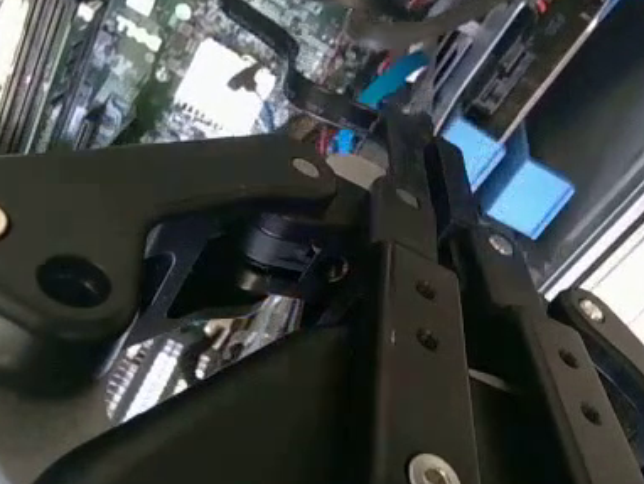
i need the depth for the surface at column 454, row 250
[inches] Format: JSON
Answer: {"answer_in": 5.0}
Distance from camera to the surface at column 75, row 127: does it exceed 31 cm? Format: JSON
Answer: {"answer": true}
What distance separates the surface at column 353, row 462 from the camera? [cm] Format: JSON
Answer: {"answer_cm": 7.1}
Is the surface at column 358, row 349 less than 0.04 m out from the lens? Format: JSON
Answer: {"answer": false}
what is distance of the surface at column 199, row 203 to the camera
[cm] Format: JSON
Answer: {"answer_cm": 9.5}
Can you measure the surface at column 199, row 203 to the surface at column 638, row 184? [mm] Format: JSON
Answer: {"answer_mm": 178}
